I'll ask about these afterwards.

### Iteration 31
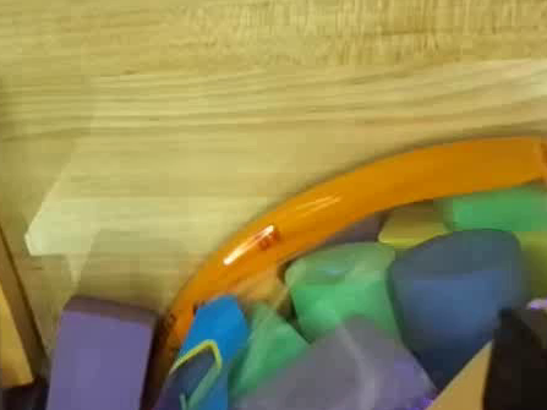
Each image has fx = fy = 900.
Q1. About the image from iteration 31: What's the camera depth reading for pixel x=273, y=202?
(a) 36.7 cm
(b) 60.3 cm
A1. (a)


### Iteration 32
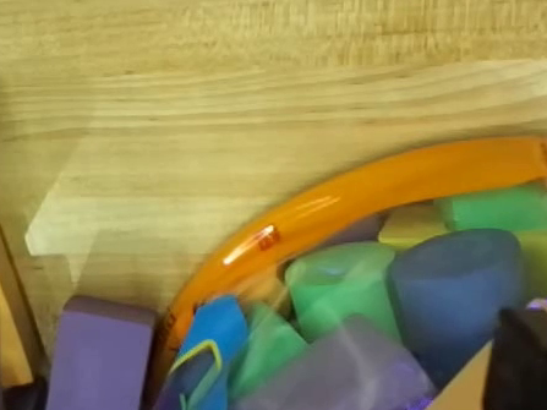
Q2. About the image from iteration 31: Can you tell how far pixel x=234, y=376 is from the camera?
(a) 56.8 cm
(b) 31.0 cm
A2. (b)


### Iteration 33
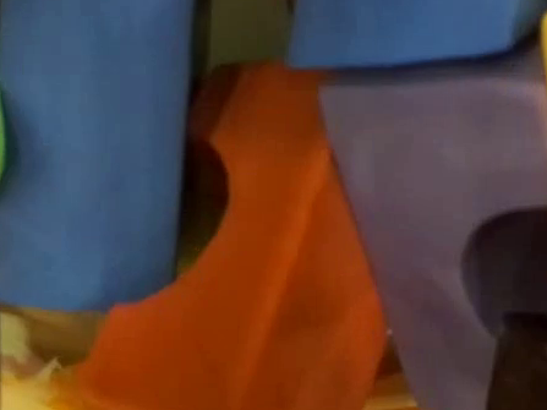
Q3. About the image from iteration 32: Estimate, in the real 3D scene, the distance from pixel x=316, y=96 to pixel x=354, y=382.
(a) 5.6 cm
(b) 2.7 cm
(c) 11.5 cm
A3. (c)

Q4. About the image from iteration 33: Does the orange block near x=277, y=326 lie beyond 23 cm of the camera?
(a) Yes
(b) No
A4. (b)

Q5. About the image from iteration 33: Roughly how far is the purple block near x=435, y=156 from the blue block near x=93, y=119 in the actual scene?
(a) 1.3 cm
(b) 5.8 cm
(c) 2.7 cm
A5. (b)

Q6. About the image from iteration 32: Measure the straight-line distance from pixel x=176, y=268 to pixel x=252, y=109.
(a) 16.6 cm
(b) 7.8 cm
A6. (b)

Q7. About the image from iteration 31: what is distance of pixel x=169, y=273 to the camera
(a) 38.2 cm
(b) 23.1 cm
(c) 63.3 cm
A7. (a)

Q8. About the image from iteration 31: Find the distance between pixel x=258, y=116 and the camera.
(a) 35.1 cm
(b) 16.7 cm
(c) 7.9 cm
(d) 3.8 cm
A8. (a)

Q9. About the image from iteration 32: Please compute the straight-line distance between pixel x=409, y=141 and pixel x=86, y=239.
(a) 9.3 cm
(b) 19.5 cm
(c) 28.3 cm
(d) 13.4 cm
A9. (d)

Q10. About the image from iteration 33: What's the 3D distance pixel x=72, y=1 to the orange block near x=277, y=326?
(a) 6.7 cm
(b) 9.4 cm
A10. (a)

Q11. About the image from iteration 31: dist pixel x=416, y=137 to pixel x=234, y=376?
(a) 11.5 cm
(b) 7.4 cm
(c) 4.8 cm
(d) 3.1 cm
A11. (a)

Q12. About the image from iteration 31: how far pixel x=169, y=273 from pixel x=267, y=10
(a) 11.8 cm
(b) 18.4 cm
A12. (a)

